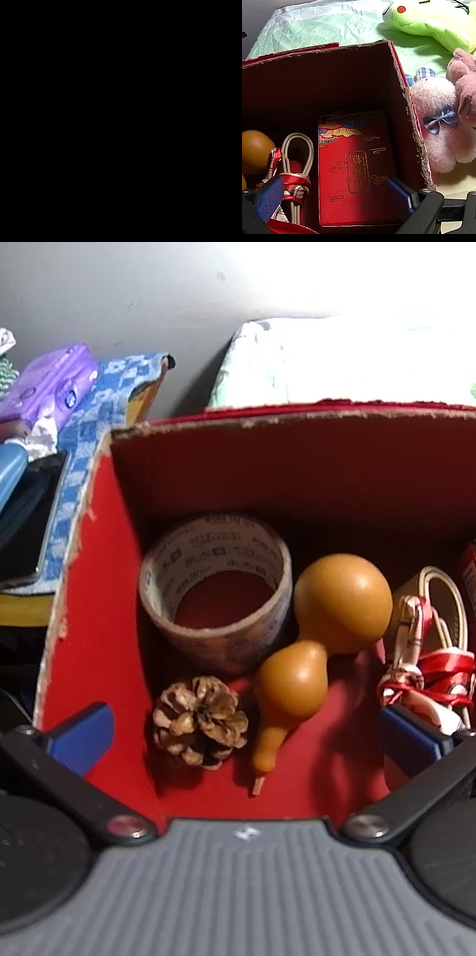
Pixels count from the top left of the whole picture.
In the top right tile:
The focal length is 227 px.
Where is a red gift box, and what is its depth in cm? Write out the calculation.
Position in the image: (354, 163)
Endpoints: (318, 172), (394, 166)
Apparent span = sqrt((394 - 318)**2 + (172 - 166)**2) = 76 px
Actual span ~ 7.8 cm
Distance from the camera = focal length * actual span / apparent span = 227 * 7.8 / 76 = 23.3 cm
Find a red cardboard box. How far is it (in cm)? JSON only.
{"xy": [412, 125], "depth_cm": 14.9}
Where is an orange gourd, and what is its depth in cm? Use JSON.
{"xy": [252, 148], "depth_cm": 25.0}
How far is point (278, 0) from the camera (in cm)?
57.7
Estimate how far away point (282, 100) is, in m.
0.266
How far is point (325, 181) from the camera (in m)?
0.222
